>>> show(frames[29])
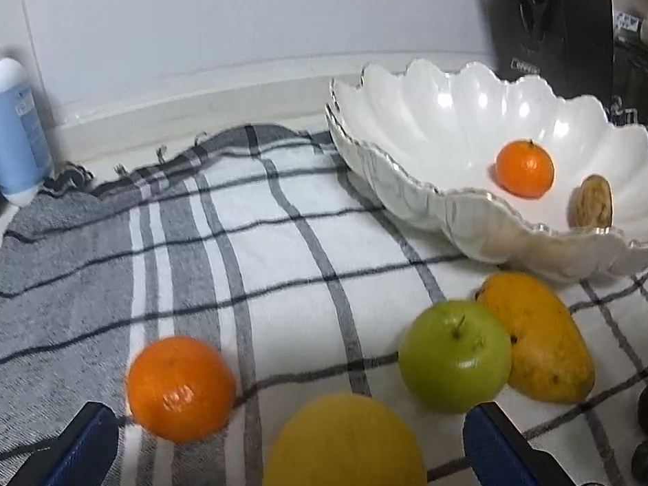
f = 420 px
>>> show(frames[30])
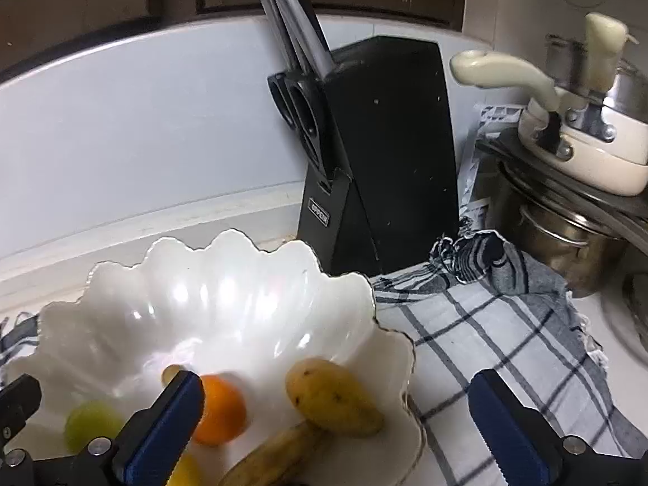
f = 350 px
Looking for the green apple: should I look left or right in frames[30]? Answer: Left.
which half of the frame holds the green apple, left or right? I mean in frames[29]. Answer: Right.
